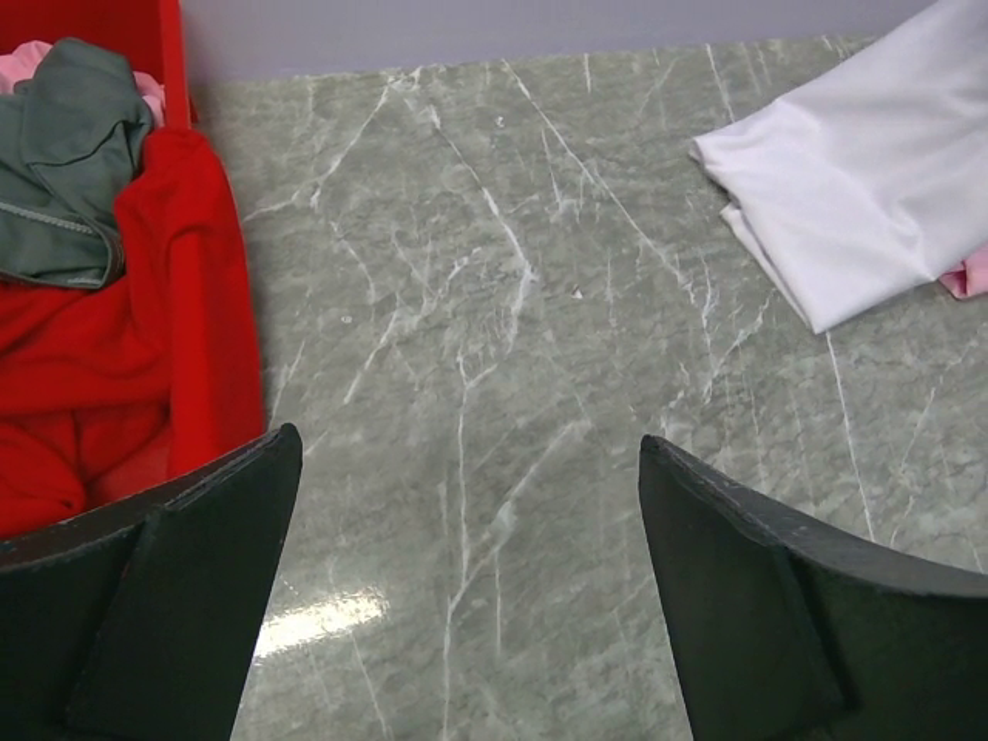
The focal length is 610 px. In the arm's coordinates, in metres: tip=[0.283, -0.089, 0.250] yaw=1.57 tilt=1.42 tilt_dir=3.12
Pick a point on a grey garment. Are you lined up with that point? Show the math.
Grey garment: pixel (77, 122)
Spot straight below the gripper: (426, 609)
Offset right in the image ≈ -0.249 m
Offset up in the image ≈ 0.273 m
Image right, in the arm's axes = (cos(yaw), sin(yaw)) = (cos(1.57), sin(1.57)) = (0.001, 1.000)
Image up, in the arm's axes = (-sin(yaw), cos(yaw)) = (-1.000, 0.001)
Move = offset right · image right + offset up · image up = -0.249 · (0.001, 1.000) + 0.273 · (-1.000, 0.001) = (-0.273, -0.249) m
New position = tip + move = (0.283, -0.089) + (-0.273, -0.249) = (0.010, -0.338) m
Distance to move = √((-0.273)² + (-0.249)²) = 0.369 m
Lined up (within 0.02 m)? 0.369 ≥ 0.02, so no
